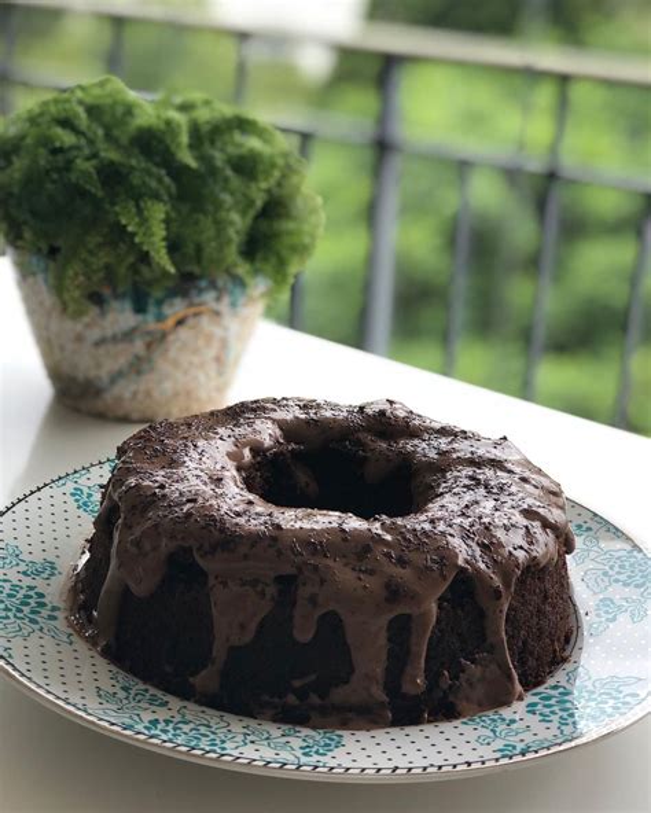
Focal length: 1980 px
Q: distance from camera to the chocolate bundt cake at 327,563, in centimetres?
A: I'd estimate 91.1 cm.
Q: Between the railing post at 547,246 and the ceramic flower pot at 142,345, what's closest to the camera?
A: It looks like the ceramic flower pot is nearer.
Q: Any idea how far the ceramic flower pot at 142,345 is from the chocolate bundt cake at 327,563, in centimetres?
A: The distance is about 39.9 cm.
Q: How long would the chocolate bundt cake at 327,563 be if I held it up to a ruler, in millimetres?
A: Roughly 227 mm at its longest.
